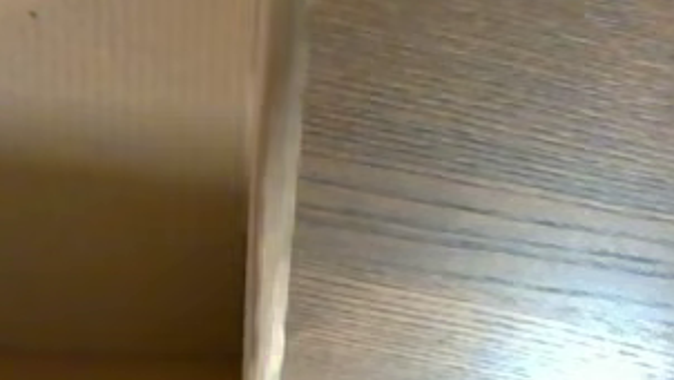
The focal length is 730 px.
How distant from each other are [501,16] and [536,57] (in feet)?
0.048

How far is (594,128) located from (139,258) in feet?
0.435

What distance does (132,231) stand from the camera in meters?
0.202

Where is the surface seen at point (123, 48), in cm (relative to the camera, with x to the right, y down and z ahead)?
(-5.5, -3.6, 18.6)

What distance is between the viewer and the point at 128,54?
0.186 meters

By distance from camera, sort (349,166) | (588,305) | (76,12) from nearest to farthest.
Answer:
(76,12), (349,166), (588,305)

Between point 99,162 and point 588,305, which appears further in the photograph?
point 588,305

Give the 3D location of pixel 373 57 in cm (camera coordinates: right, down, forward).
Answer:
(0.9, -3.5, 19.2)

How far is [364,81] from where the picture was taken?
0.194 meters

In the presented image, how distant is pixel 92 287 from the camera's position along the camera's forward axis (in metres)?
0.206

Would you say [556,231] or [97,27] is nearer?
[97,27]

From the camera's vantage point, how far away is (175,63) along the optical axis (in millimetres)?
188

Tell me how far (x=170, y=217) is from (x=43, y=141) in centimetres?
4.0

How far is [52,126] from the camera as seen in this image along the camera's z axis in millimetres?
190

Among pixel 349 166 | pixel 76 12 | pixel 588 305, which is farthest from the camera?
pixel 588 305

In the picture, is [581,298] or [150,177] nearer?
[150,177]

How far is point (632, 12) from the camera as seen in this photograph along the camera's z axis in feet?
0.640

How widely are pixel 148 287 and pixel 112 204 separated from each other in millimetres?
27

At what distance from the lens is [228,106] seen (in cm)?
19.3

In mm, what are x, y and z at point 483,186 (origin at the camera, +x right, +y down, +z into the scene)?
(41, -1, 207)

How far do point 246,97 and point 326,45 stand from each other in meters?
0.025

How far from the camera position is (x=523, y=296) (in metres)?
0.220

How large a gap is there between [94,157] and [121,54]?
2.9cm
